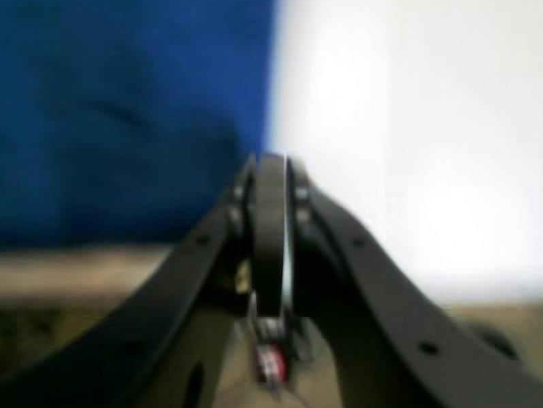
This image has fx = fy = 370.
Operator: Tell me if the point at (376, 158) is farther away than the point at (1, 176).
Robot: no
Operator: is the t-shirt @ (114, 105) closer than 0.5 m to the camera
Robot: yes
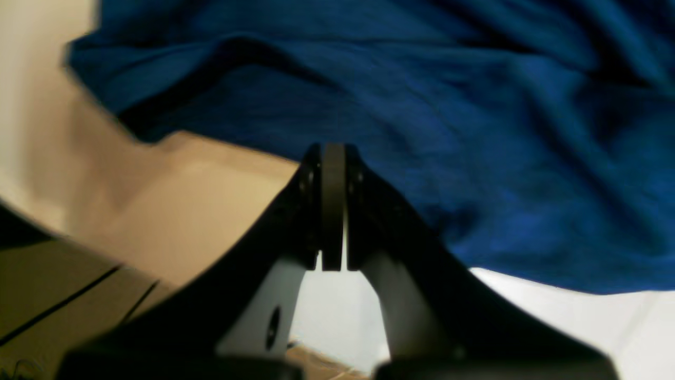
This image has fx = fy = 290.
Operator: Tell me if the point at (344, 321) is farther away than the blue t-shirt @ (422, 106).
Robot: yes
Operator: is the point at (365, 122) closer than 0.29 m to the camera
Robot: yes
